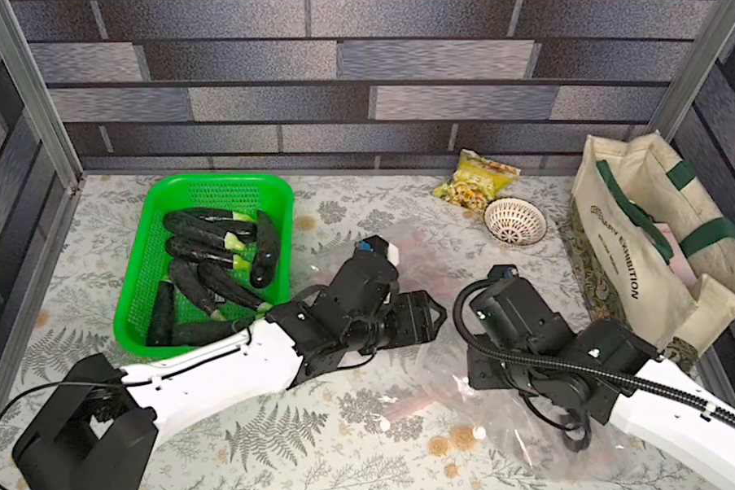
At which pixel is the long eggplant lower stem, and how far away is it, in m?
(193, 251), 1.056 m
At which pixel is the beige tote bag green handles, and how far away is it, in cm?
(671, 259), 82.5 cm
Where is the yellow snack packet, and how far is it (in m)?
(476, 181), 1.162 m
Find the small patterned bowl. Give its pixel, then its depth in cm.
(513, 219), 113.3 cm
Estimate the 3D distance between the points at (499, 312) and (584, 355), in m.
0.094
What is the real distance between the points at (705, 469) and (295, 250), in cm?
75.1
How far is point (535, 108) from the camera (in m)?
1.166
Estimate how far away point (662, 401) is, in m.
0.493
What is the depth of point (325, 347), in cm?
61.6
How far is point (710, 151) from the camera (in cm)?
104.0
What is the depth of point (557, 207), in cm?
118.2
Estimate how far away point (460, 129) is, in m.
1.202
